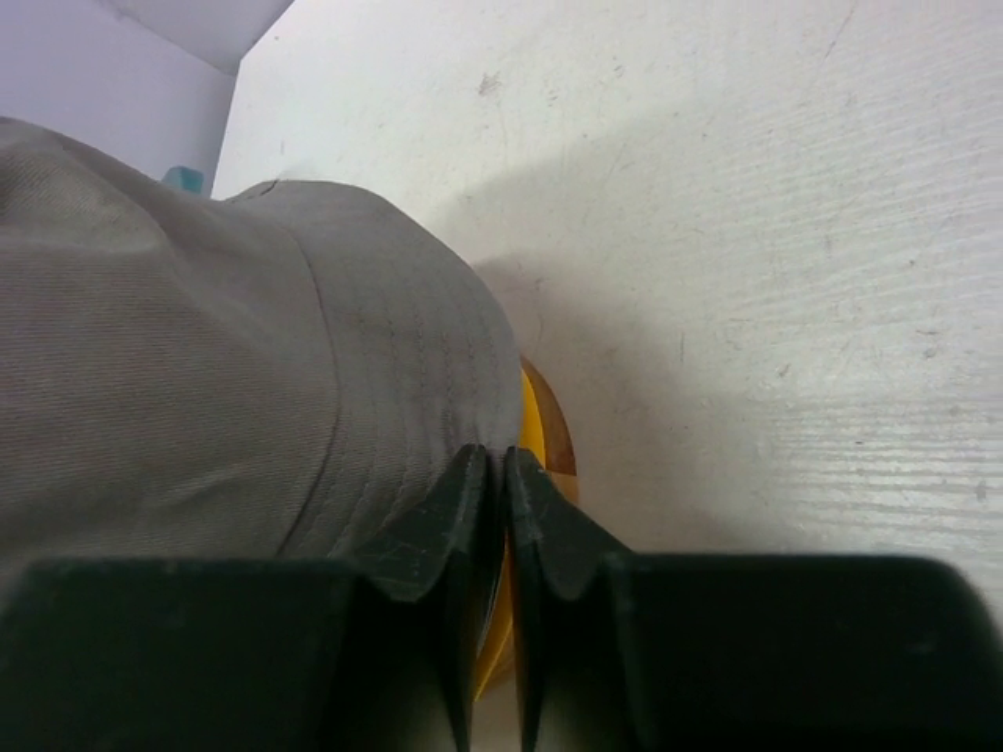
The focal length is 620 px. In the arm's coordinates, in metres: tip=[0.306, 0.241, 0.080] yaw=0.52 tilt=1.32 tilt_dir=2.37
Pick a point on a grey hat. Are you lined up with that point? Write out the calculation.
Grey hat: at (248, 375)
Where the gripper would land if it went straight down: (664, 486)
Offset right in the image ≈ -0.019 m
Offset up in the image ≈ 0.012 m
Image right, in the arm's axes = (cos(yaw), sin(yaw)) = (cos(0.52), sin(0.52)) = (0.868, 0.497)
Image up, in the arm's axes = (-sin(yaw), cos(yaw)) = (-0.497, 0.868)
Move = offset right × image right + offset up × image up = -0.019 × (0.868, 0.497) + 0.012 × (-0.497, 0.868) = (-0.022, 0.001) m
Goal = tip + move = (0.306, 0.241) + (-0.022, 0.001) = (0.284, 0.242) m
Distance to move = √((-0.022)² + 0.001²) = 0.022 m
Lined up (within 0.02 m)? 0.022 ≥ 0.02, so no
